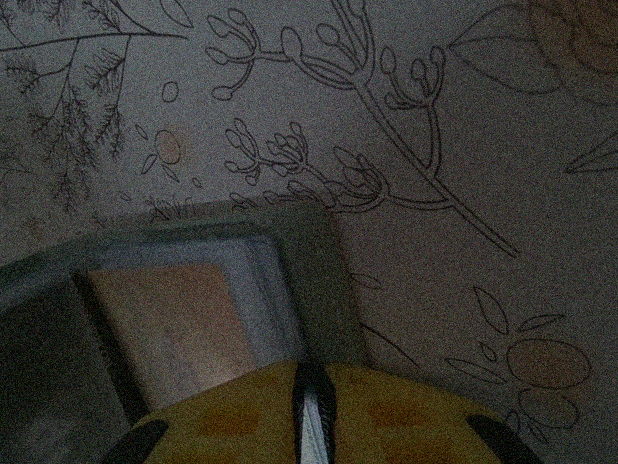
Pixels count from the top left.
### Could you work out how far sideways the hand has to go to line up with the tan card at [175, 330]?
left by 4.1 centimeters

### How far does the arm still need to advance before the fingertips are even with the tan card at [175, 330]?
roughly 1.8 centimeters

